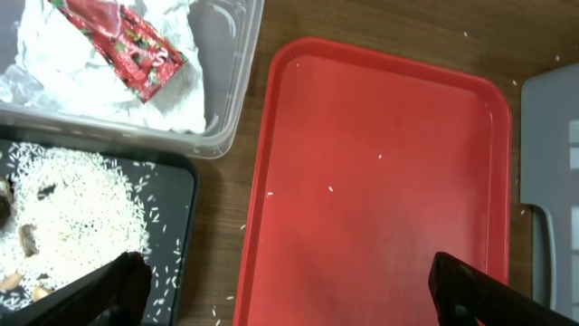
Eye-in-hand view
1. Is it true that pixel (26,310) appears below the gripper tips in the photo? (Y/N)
Y
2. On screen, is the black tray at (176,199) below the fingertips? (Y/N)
N
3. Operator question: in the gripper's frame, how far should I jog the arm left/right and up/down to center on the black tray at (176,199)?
left 11.0 cm, down 8.5 cm
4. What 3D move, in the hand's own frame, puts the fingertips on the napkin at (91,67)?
left 18.1 cm, up 3.4 cm, forward 20.6 cm
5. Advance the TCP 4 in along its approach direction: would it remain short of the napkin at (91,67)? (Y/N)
Y
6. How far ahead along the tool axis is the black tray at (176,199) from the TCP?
17.0 cm
